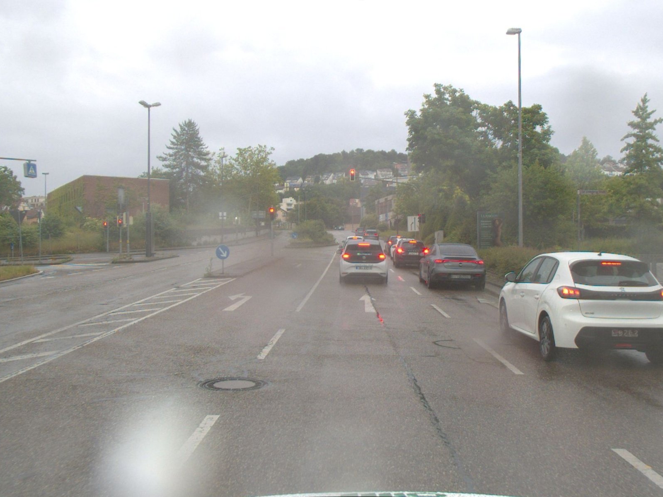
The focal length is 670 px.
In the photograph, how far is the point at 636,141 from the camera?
44403 mm

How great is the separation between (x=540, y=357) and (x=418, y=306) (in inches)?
284

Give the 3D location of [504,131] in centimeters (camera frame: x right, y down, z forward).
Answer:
(1079, -695, 4120)

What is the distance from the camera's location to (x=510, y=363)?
8675mm

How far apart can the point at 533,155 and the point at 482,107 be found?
5351 millimetres

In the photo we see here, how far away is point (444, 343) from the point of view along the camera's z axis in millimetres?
10440

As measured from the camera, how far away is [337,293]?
2006cm

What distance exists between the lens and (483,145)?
41710 millimetres

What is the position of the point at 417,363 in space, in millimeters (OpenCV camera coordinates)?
(1147, 1469, 8929)

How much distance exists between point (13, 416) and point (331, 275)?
23.5m

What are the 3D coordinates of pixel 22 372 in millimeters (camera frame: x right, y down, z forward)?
(-3604, 1382, 7990)

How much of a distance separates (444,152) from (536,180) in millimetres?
10027

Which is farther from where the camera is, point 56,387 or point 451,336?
point 451,336

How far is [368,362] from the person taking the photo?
876 cm

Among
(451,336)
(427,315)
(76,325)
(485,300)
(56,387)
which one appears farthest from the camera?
(485,300)

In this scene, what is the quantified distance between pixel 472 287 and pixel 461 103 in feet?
68.8

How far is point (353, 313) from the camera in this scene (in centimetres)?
1473

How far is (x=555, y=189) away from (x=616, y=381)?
23.3m

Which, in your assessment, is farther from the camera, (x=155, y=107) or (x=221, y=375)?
(x=155, y=107)

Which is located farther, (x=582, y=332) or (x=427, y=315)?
(x=427, y=315)

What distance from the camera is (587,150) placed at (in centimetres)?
7515

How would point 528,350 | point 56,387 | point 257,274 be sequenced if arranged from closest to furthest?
point 56,387 < point 528,350 < point 257,274

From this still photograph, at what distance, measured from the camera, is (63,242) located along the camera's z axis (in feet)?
216
